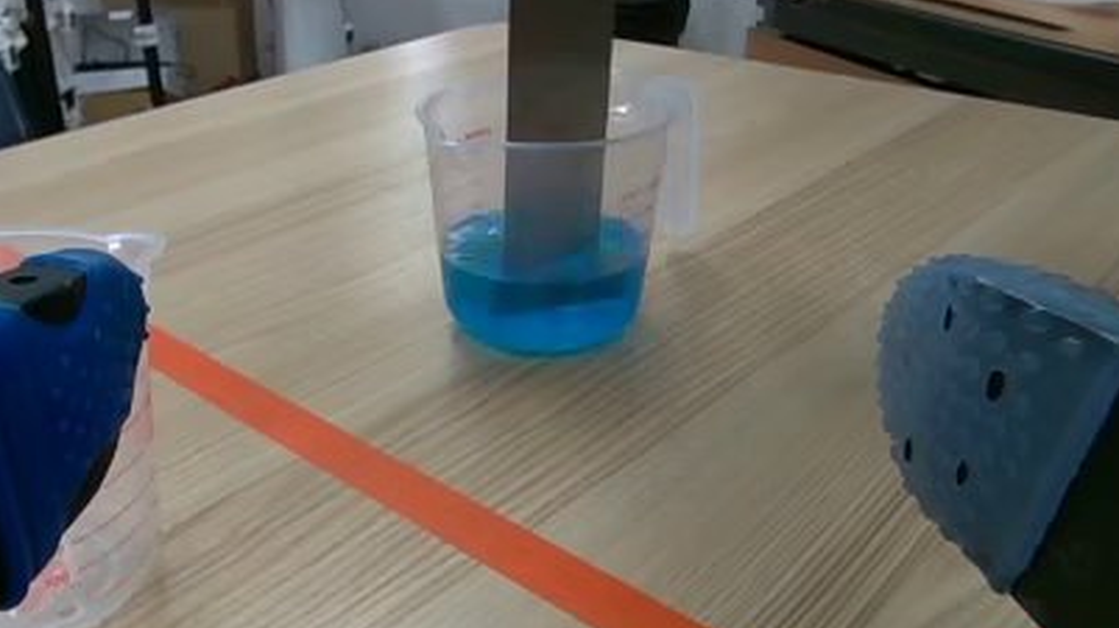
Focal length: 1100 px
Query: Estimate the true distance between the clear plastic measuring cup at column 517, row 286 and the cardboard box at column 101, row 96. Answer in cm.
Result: 177.3
